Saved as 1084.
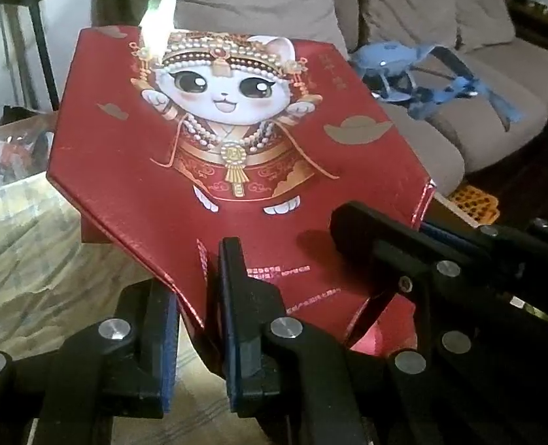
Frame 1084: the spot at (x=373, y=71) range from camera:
0.997 m.
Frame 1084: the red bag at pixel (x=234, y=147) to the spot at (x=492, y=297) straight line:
0.124 m.
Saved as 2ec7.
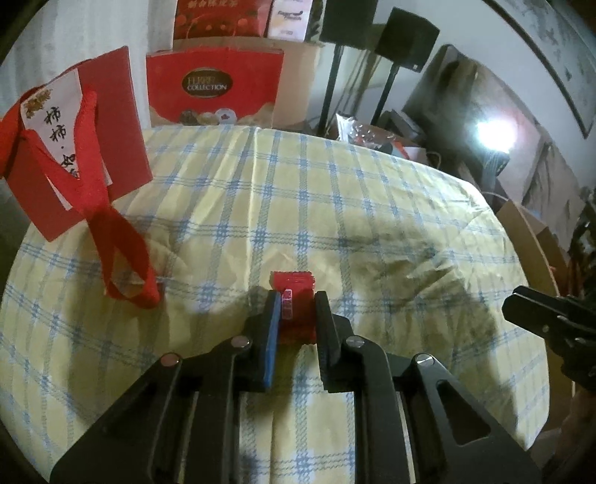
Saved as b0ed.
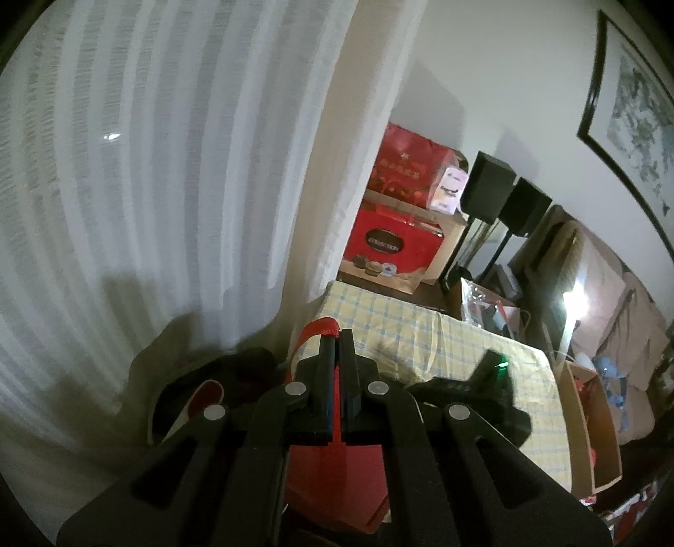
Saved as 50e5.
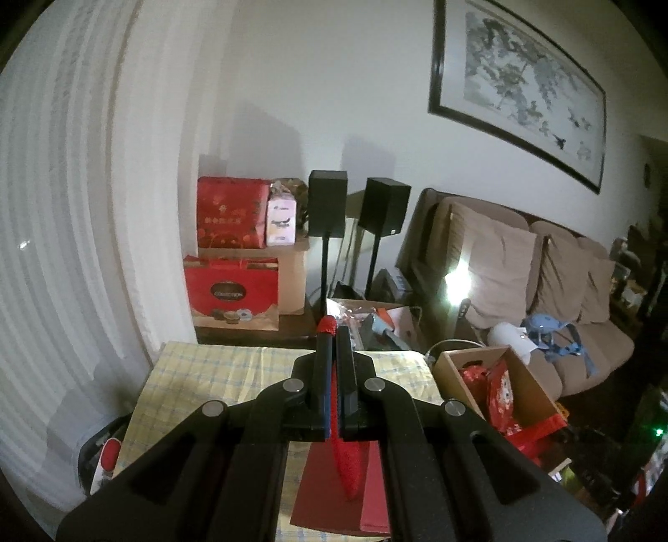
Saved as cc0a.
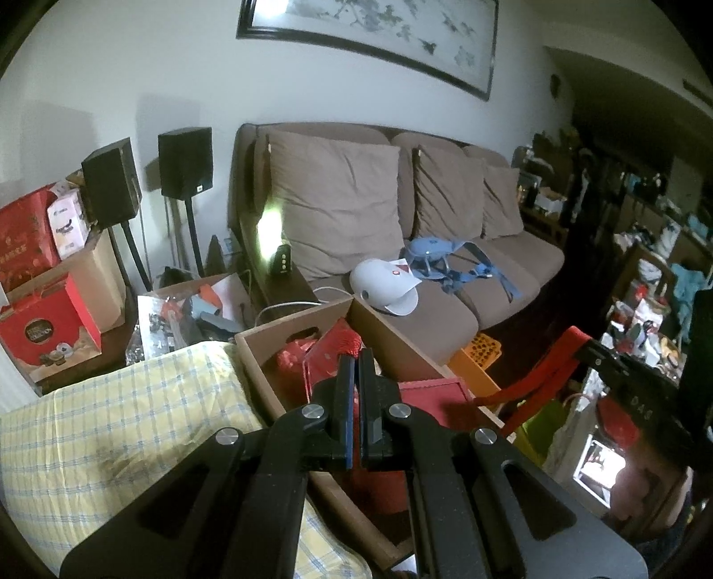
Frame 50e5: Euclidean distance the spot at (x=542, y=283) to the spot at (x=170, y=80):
1.759 m.
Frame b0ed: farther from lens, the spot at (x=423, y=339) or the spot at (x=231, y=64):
The spot at (x=423, y=339).
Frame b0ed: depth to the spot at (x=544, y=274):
0.931 m.
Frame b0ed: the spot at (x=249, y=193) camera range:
0.341 m.
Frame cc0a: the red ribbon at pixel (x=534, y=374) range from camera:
0.190 m.
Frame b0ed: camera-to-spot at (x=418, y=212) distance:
0.754 m.
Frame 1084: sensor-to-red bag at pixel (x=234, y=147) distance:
0.176 m.
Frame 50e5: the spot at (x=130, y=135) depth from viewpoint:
0.293 m.
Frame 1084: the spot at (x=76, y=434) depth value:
0.055 m.
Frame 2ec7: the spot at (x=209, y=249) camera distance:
0.139 m.
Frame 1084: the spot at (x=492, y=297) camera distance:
0.094 m.
